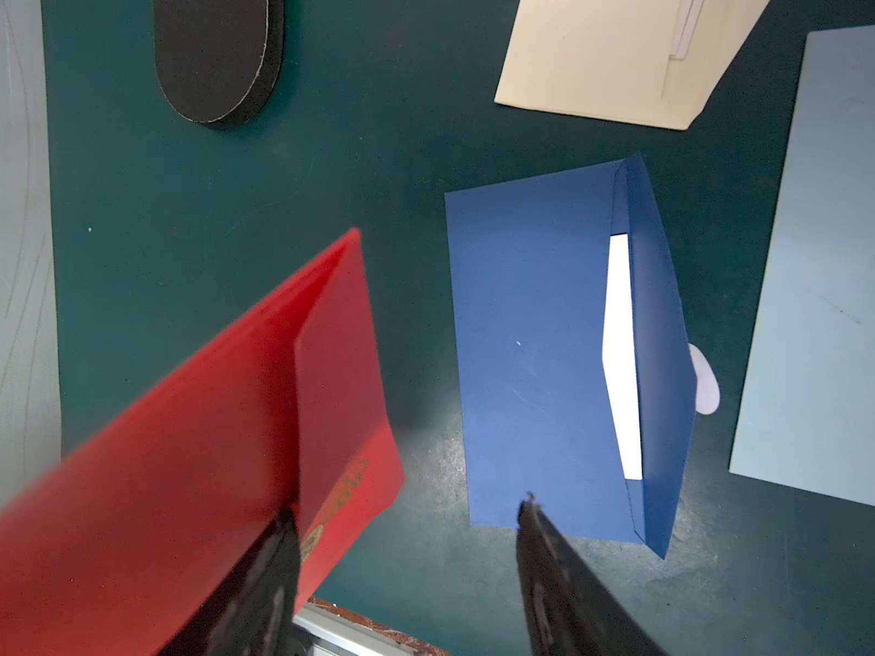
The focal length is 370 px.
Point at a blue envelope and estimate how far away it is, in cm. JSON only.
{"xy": [528, 230], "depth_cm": 23.6}
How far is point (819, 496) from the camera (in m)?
0.195
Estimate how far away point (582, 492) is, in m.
0.236
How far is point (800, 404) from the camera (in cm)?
19.4
